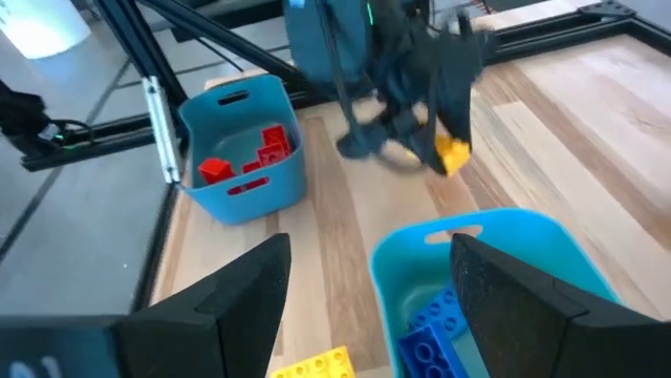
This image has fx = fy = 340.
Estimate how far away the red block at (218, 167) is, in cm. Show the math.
Real size ~ 3.5 cm
Edges: (201, 174), (230, 164)
Size in the image = sqrt((230 - 201)**2 + (174 - 164)**2) = 31 px
Depth = focal length * real size / size in the image = 340 * 3.5 / 31 = 38.4 cm
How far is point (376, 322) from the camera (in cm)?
30.1
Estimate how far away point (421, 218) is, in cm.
36.8
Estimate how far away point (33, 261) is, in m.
1.637
